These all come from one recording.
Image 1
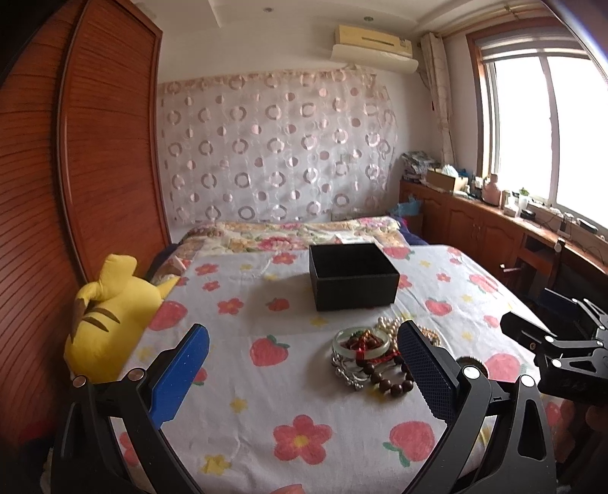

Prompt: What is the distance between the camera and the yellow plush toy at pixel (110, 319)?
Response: 42.8 centimetres

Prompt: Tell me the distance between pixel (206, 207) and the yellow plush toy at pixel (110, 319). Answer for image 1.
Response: 184.4 centimetres

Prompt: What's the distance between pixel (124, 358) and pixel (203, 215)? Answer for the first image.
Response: 192.4 centimetres

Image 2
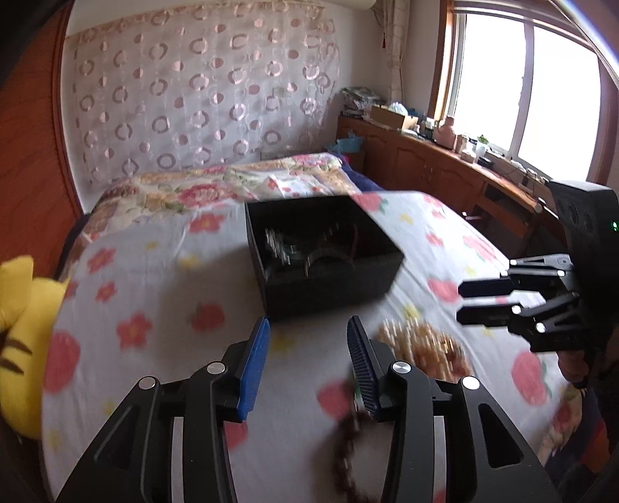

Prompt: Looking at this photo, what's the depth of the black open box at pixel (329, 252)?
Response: 25.0 centimetres

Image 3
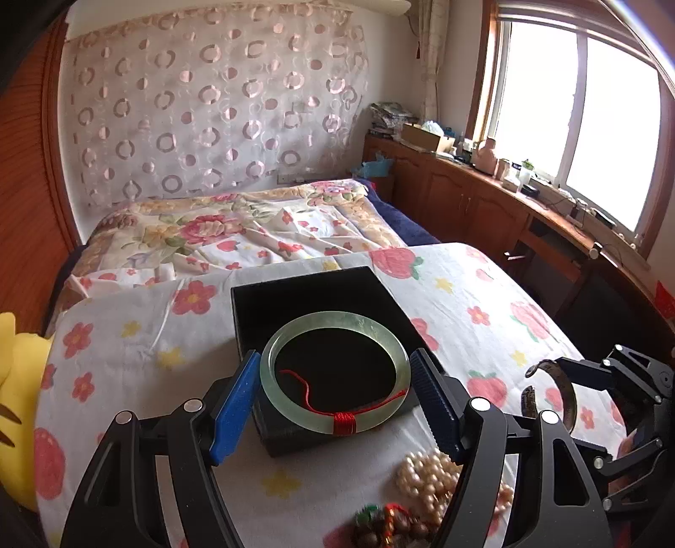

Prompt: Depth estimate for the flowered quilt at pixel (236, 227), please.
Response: 92.0 centimetres

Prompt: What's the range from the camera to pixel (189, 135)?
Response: 135.6 centimetres

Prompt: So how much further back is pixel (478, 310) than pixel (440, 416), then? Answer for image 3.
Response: 22.8 centimetres

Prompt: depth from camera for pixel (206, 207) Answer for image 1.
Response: 209.3 centimetres

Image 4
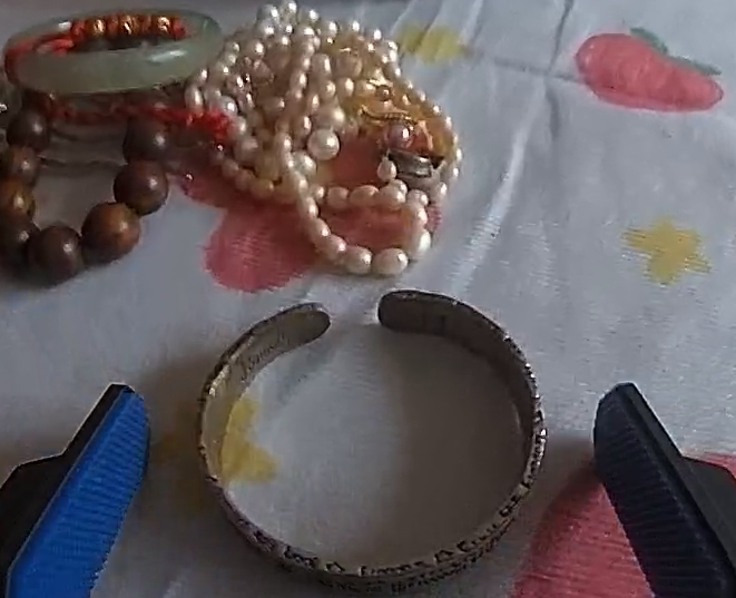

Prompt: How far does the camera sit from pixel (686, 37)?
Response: 21.2 centimetres

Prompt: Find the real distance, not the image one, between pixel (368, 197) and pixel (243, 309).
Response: 3.9 centimetres

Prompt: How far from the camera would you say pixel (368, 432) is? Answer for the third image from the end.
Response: 13.7 centimetres

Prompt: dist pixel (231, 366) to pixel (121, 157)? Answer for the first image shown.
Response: 102.5 centimetres

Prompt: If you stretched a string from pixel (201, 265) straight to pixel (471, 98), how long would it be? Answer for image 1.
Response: 241.8 centimetres

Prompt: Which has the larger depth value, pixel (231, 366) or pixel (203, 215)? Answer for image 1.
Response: Pixel (203, 215)

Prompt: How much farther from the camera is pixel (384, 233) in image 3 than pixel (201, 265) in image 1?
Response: 51.6 centimetres

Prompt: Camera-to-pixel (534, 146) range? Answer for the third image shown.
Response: 118.2 centimetres

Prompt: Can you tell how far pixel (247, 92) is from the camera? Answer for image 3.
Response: 135.0 centimetres

